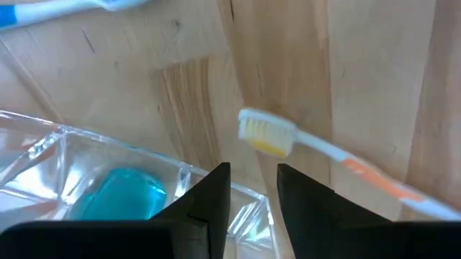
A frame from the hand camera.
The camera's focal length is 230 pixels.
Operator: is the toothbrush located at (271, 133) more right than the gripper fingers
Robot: yes
